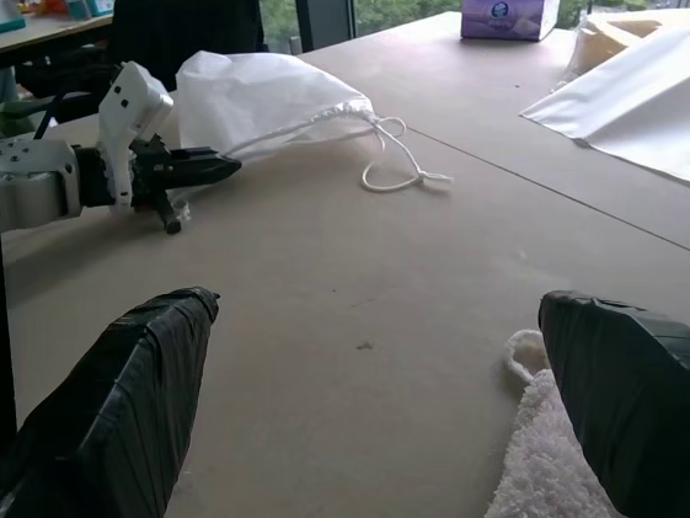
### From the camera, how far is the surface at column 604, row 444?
3.2 in.

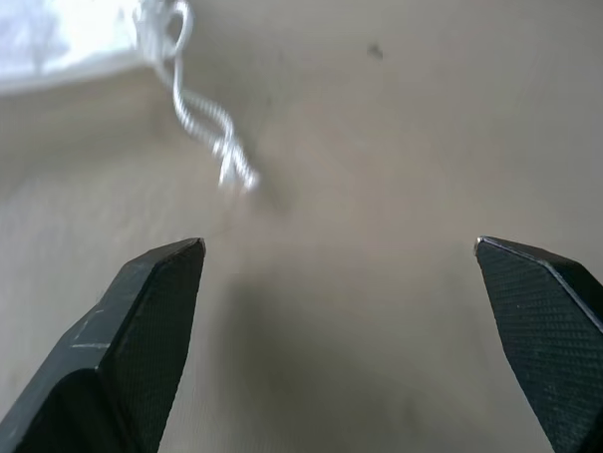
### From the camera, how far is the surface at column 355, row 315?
3.9 in.

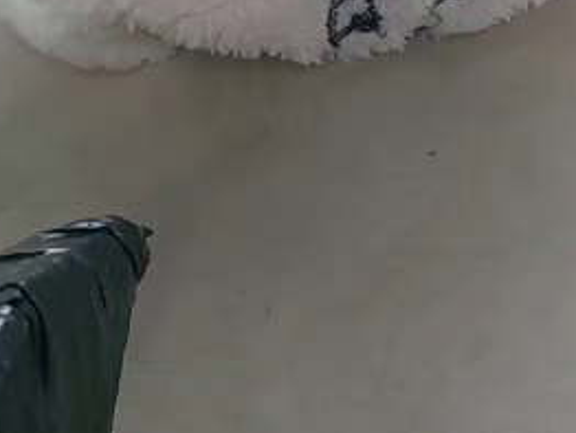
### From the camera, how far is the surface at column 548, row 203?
5.1 in.

